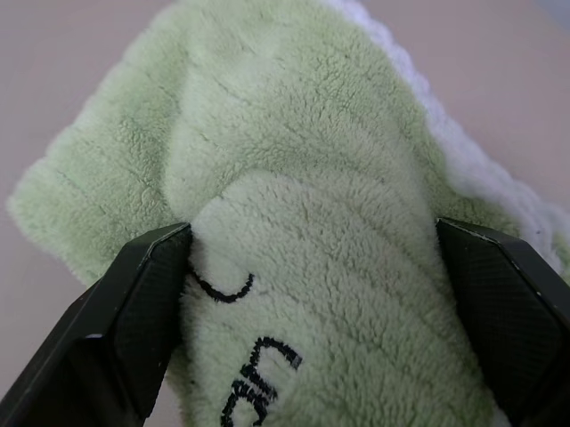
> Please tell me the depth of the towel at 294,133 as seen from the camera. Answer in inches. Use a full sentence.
The towel at 294,133 lies at roughly 3.5 inches from the camera.
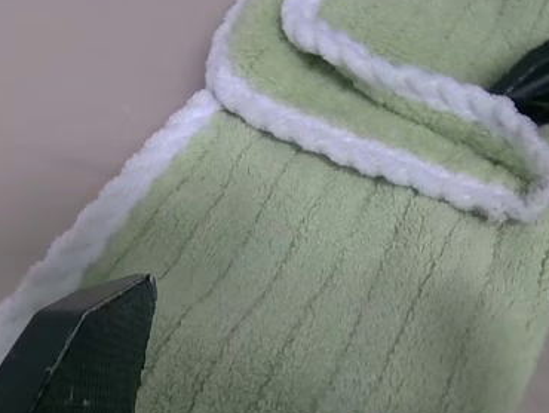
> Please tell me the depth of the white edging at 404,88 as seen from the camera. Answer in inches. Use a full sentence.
The white edging at 404,88 lies at roughly 6.2 inches from the camera.
